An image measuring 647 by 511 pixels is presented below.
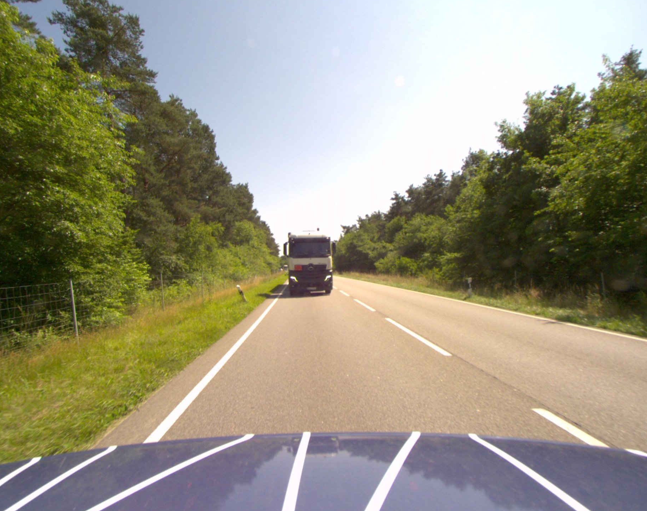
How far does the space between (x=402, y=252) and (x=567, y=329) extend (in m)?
42.5

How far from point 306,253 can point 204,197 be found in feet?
54.7

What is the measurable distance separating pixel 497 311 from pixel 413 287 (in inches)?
487

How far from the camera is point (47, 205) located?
782cm

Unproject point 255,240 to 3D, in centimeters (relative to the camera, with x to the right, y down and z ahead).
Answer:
(-1254, -269, 5773)

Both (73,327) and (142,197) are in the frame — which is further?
(142,197)

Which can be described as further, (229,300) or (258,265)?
(258,265)

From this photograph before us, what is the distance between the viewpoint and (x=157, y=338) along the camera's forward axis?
24.9 feet

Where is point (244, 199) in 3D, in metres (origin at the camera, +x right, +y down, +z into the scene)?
(-16.83, -11.76, 67.79)

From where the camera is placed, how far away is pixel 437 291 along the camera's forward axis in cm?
1929

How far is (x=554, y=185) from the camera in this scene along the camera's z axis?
1817 centimetres

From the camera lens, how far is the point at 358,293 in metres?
19.4

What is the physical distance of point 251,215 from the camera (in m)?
66.8

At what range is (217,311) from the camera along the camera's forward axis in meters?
12.4

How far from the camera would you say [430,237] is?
48.9 metres

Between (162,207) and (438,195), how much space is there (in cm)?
4498

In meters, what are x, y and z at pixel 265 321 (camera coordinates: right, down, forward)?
(-1.89, 2.12, 10.18)

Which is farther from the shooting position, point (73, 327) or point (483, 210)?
point (483, 210)

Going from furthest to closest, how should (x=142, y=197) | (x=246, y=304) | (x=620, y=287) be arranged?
(x=142, y=197) → (x=620, y=287) → (x=246, y=304)

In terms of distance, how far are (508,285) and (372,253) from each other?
4392 centimetres

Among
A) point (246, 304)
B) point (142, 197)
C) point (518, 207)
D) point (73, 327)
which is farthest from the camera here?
point (142, 197)

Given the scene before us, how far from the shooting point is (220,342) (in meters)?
7.13

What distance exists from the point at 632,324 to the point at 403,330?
6.29 m
